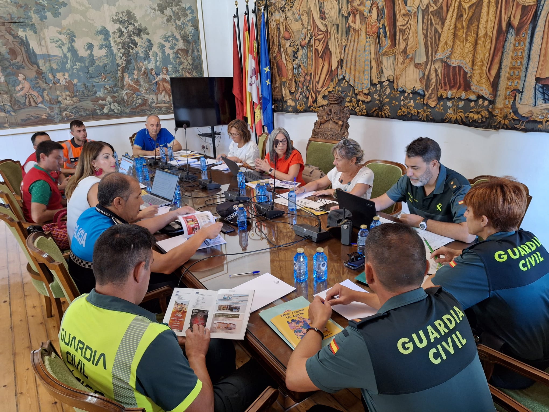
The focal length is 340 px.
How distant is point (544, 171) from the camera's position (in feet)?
8.27

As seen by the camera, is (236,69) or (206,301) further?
(236,69)

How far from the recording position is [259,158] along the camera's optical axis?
4.08 m

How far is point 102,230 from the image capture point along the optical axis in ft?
5.49

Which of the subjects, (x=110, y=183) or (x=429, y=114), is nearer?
(x=110, y=183)

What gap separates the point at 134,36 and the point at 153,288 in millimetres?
4863

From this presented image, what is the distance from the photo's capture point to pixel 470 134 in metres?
2.93

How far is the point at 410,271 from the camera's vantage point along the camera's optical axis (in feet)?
3.14

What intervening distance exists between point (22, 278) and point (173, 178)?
1.86m

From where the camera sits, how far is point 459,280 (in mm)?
1202

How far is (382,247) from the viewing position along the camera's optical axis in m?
1.01

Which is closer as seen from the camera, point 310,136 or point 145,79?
point 310,136

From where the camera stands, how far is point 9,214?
6.89 ft

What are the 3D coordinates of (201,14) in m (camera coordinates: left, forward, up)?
(1.24, 5.72, 3.23)

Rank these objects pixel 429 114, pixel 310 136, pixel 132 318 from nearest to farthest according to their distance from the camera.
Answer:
1. pixel 132 318
2. pixel 429 114
3. pixel 310 136

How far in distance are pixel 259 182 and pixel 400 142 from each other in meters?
1.61

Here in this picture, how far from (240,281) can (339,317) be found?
1.56 feet

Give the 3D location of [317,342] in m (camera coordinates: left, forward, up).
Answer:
(-0.14, 1.05, -0.43)

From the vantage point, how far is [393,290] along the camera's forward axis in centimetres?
98

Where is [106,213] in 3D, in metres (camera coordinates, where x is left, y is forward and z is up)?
(0.85, 1.72, -0.04)

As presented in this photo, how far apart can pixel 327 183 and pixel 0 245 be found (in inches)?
147

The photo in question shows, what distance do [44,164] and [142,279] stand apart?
7.67ft

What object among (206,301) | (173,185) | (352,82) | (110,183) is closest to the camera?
(206,301)
